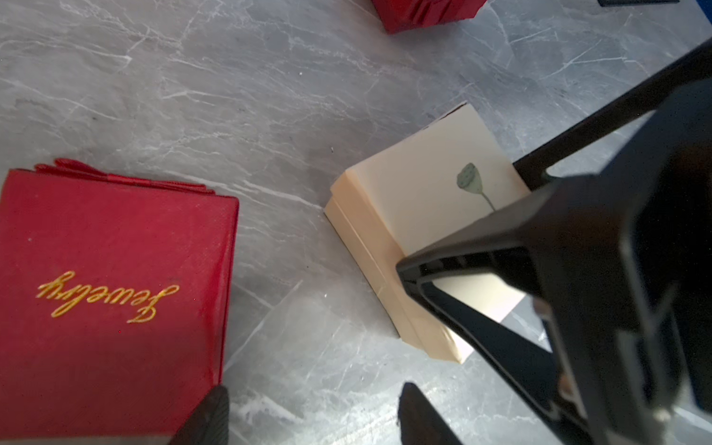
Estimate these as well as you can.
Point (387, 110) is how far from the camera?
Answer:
22.5 cm
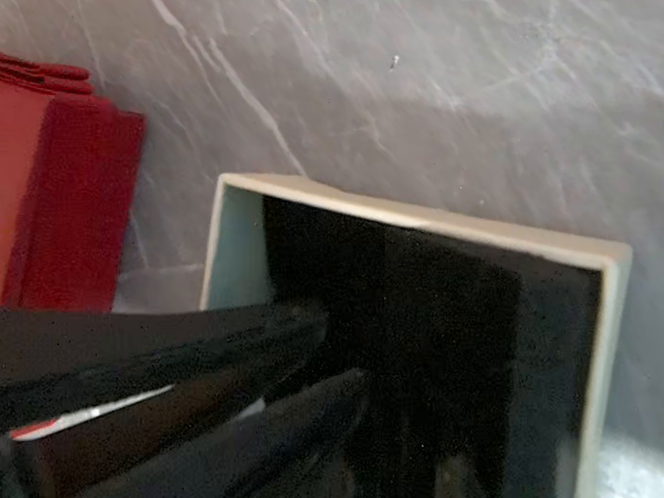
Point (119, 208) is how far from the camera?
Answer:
19.6 cm
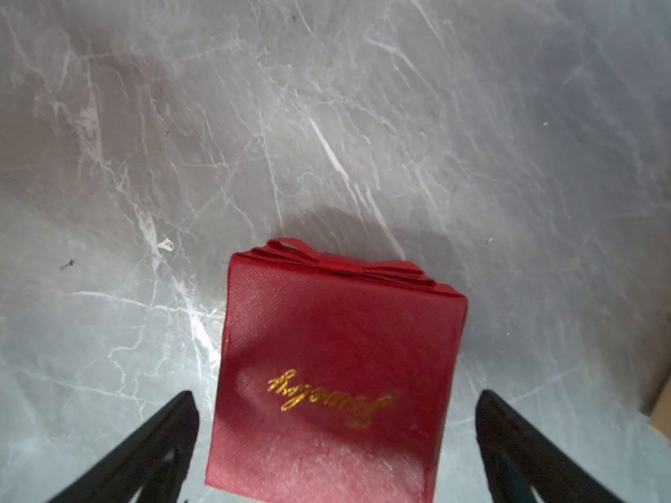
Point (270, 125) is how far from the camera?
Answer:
13.2 cm
